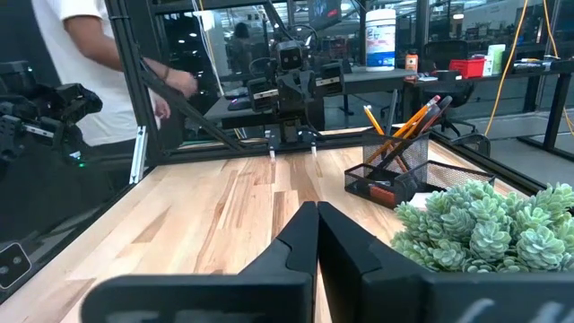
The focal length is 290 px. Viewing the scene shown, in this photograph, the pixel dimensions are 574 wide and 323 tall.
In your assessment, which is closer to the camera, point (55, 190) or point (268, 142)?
point (268, 142)

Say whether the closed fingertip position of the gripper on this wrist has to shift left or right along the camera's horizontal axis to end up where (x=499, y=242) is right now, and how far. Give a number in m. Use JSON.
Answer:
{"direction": "right", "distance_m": 0.113}

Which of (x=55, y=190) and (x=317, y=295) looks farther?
(x=55, y=190)

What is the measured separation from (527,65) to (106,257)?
274.0 cm

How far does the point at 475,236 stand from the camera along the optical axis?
18.2 cm

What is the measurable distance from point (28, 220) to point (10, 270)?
2.384 meters

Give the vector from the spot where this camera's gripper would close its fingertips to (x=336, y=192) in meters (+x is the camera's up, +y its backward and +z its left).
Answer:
(-0.034, -0.423, -0.071)

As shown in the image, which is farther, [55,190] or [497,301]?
[55,190]

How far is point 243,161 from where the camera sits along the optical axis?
2.445 feet

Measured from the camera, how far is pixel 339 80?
23.44 inches

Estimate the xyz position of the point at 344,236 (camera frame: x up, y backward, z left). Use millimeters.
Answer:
(-19, -76, -14)

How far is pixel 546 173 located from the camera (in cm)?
211.4

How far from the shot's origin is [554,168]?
217.5cm

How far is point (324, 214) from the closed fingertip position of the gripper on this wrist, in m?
0.017

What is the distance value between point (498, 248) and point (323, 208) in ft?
0.458

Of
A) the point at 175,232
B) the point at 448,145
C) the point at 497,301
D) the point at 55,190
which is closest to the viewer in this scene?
the point at 497,301

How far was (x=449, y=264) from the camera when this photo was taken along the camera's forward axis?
0.611ft

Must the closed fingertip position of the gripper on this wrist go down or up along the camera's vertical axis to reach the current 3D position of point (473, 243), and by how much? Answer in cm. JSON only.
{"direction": "down", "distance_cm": 3.2}

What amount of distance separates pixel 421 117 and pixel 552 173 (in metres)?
2.327

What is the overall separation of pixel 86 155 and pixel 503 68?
2678mm

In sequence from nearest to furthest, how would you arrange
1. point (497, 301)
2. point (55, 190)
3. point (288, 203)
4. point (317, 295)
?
point (497, 301), point (317, 295), point (288, 203), point (55, 190)

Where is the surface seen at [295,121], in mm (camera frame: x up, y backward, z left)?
(108, -752, -9)

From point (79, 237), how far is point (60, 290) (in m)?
0.133

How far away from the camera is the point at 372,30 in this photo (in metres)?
1.197

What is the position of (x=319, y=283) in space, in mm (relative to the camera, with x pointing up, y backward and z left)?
(-130, -316, -30)

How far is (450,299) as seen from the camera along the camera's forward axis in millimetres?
36

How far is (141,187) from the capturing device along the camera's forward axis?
647mm
